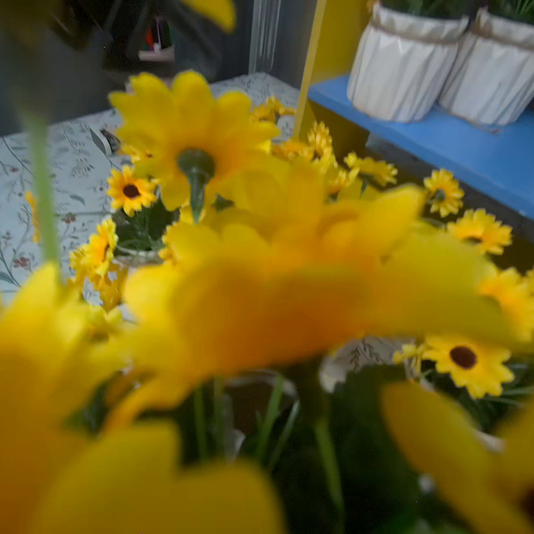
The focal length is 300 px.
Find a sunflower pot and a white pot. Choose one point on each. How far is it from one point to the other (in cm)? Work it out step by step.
Sunflower pot: at (504, 65), depth ≈ 29.6 cm
White pot: at (409, 45), depth ≈ 27.2 cm
Difference across the image ≈ 10.8 cm
Depth difference = 29.6 - 27.2 = 2.4 cm
Total distance = √(difference across the image² + depth difference²) = √(10.8² + 2.4²) = 11.1 cm
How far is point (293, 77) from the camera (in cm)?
77.7
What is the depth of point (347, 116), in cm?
34.1
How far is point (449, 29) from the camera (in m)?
0.265
